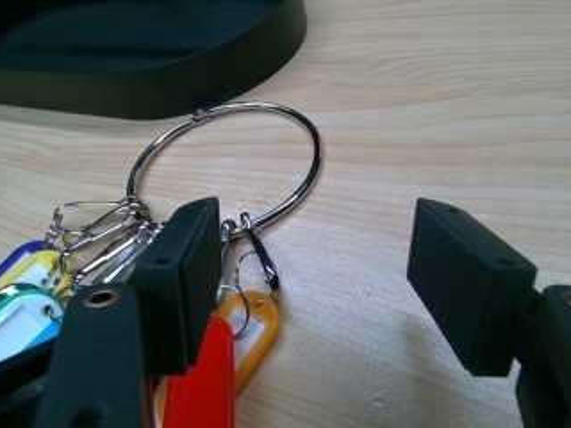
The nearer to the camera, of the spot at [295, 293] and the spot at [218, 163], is the spot at [295, 293].
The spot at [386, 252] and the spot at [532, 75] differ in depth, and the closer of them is the spot at [386, 252].
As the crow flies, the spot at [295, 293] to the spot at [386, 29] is 17.1cm.
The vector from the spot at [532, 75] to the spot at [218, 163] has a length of 14.8cm.
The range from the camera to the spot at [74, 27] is 32.0cm.
